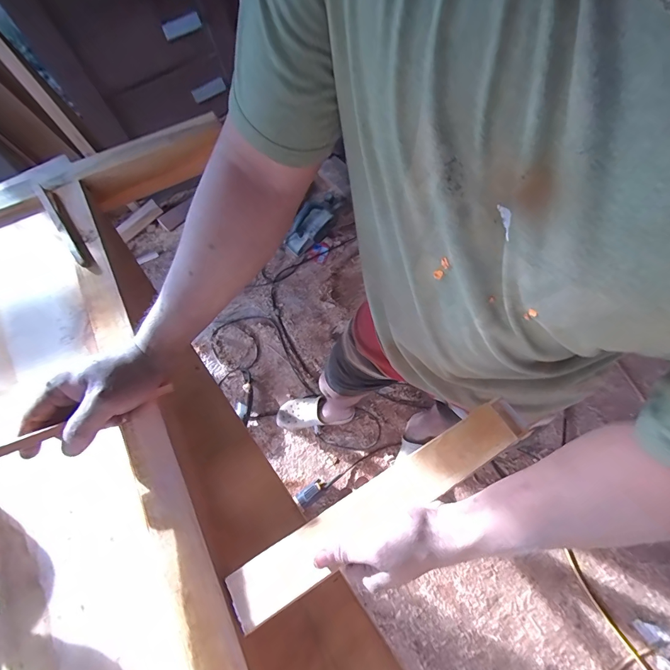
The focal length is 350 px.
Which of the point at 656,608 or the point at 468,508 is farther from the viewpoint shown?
the point at 656,608

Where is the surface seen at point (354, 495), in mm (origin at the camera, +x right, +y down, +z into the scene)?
(21, 174, 378)

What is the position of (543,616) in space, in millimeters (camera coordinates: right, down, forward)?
(603, 814, 1014)

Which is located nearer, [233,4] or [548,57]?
[548,57]

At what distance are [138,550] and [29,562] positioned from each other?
0.111m

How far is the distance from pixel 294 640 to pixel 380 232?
42.5 cm

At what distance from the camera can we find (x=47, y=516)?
368mm

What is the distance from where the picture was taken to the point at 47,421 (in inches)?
13.54

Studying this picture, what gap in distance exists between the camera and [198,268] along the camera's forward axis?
35.3 centimetres

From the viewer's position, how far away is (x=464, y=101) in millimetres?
185

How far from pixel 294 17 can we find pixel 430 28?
0.339 feet

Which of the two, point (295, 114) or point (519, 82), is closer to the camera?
point (519, 82)

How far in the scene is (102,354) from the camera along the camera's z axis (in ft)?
1.472

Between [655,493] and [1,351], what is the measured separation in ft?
2.341

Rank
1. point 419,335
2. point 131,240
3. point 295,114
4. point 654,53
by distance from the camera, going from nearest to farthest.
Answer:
1. point 654,53
2. point 295,114
3. point 419,335
4. point 131,240

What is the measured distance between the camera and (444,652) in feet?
3.233

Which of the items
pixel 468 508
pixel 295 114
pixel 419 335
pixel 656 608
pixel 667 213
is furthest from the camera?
pixel 656 608

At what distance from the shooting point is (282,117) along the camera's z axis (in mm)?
272

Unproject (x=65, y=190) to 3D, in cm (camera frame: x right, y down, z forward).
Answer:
(-43.0, -23.1, 55.9)

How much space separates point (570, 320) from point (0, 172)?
2.246 meters

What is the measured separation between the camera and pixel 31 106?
4.152ft

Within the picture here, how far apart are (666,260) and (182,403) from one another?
50.3 centimetres

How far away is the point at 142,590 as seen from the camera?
0.340 meters
